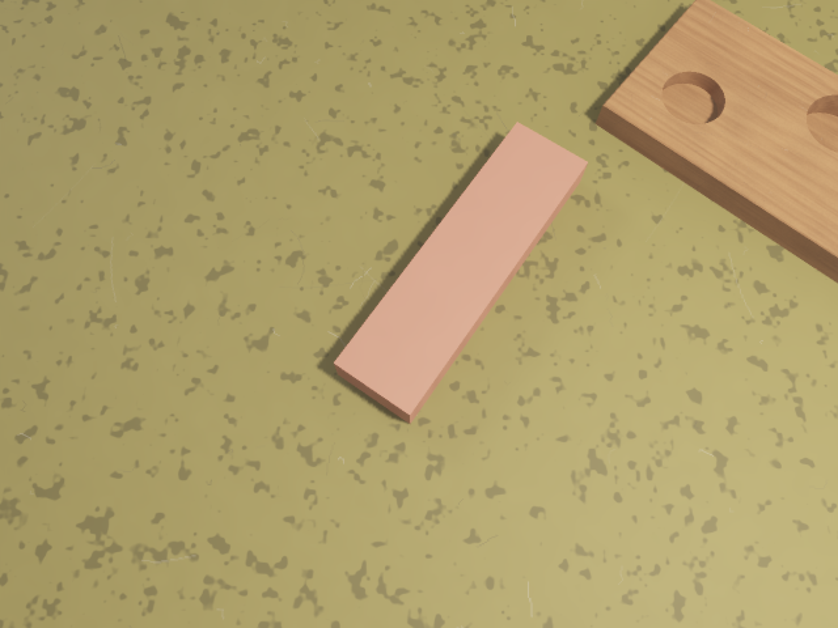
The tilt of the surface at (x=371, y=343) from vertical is 90°.
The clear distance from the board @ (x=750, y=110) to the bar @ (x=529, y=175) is 0.03 meters.
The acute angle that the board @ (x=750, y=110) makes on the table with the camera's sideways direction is 40°.
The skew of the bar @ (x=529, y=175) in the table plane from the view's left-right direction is 55°.
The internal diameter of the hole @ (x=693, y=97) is 0.03 meters.
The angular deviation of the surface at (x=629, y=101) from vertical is 90°.
